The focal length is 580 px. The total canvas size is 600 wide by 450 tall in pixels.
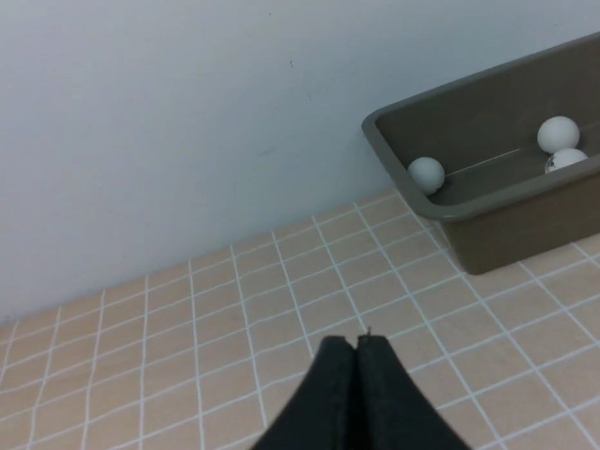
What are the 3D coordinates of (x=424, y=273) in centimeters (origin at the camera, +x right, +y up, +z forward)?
(10.9, -4.3, 50.4)

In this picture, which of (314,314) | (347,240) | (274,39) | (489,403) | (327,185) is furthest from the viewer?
(327,185)

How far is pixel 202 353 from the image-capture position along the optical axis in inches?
20.02

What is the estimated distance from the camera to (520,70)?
0.585 metres

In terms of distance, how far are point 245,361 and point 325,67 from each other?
28.7 cm

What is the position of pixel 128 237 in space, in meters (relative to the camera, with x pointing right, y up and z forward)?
(-0.178, -0.013, 0.624)

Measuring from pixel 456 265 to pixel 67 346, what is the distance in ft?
1.238

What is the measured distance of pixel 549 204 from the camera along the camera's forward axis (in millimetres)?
433

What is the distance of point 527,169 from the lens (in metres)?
0.582

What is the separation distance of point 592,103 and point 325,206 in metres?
0.309

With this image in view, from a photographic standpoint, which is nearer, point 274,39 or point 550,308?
point 550,308

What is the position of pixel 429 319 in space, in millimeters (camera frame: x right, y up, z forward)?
(103, -75, 455)

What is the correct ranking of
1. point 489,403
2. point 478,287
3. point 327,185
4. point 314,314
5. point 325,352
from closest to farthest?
point 325,352 → point 489,403 → point 478,287 → point 314,314 → point 327,185

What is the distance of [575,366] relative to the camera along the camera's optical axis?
377 mm

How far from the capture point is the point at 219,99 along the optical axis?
0.564 metres

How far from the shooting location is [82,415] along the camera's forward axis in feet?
1.610

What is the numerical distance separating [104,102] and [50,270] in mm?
197

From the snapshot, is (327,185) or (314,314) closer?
(314,314)

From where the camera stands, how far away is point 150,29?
0.520 m

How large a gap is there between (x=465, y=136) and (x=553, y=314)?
0.248 meters

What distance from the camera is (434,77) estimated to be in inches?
23.38

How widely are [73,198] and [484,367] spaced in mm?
418

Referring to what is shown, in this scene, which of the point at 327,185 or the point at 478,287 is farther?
the point at 327,185
